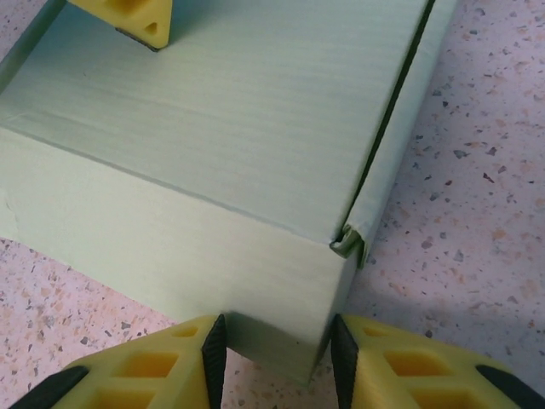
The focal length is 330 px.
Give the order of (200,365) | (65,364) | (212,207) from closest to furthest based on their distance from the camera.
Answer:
(200,365) < (212,207) < (65,364)

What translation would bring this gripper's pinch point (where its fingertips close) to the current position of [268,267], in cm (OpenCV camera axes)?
(-0.3, -2.0, -0.9)

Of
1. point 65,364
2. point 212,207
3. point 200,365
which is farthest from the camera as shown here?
point 65,364

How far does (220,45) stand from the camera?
106 millimetres

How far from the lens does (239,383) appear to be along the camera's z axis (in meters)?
0.11

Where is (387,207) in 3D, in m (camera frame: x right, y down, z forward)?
(0.039, 0.000, 0.114)

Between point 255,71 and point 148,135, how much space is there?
37 mm

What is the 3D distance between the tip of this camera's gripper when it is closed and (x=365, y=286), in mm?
33

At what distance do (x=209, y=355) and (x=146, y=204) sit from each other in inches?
1.84

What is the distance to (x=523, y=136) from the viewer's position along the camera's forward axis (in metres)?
0.11

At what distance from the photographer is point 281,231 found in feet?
0.27

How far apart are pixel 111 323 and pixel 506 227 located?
0.457 feet

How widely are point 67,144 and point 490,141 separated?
0.461 ft

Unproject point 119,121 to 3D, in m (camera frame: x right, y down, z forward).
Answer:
(-0.049, -0.027, 0.105)

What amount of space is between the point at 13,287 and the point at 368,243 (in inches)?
5.84

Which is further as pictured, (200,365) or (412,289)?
(412,289)

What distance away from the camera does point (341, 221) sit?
7.9cm

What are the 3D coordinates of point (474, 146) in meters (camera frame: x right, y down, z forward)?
(0.069, -0.021, 0.114)

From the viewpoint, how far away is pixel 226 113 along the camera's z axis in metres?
0.10

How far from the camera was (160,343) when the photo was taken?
7.2 cm

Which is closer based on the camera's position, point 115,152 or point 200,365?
point 200,365

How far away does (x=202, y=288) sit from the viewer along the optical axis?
0.10 m

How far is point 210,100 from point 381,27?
0.05 meters

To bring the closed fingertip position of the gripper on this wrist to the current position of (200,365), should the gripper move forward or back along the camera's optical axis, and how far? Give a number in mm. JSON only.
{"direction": "back", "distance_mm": 26}

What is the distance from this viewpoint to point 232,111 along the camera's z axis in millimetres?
97

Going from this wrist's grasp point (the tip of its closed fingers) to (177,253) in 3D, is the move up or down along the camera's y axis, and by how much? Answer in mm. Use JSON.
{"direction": "up", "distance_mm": 21}

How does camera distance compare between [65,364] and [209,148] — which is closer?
[209,148]
